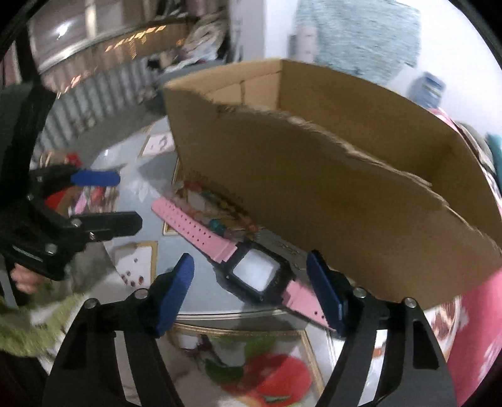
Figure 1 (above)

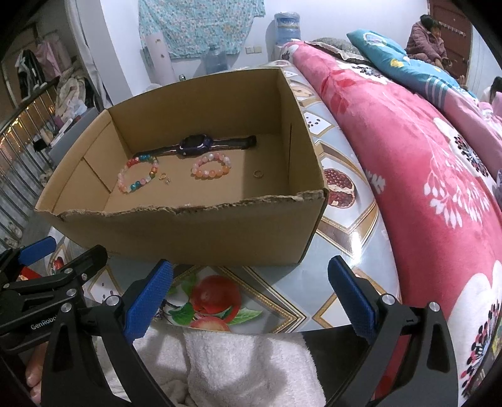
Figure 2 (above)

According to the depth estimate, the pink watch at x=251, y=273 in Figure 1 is 13.2 cm from the camera.
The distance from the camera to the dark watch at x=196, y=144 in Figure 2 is 28.6 cm.
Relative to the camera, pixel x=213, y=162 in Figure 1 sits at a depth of 15.7 cm.
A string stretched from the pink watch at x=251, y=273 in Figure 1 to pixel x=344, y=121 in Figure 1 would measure 22.4 cm.
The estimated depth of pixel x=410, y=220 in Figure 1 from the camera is 8.0 cm.
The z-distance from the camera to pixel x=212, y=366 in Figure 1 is 10.1 cm.
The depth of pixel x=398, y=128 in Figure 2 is 23.8 cm.
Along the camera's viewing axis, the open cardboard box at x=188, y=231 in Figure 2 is 11.8 cm out.
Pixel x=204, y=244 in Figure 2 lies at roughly 13.9 cm from the camera.
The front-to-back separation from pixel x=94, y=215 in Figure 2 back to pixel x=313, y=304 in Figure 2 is 5.4 cm.
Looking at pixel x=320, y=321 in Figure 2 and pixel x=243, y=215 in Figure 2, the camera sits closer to pixel x=243, y=215 in Figure 2.
